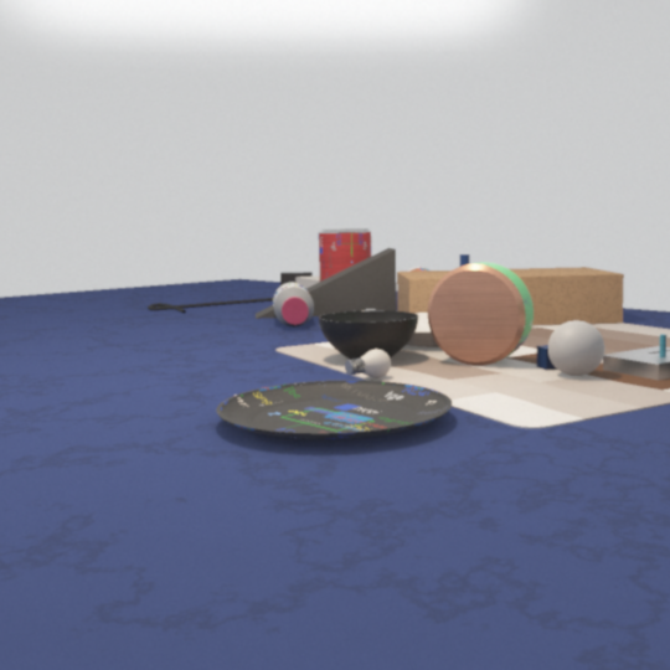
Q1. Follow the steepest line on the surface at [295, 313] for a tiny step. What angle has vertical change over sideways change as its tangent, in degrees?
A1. 90°

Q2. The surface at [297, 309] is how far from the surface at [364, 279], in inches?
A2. 6.5 in

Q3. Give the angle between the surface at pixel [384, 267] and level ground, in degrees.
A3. 90°

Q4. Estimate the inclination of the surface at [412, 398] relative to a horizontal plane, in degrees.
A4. 19°

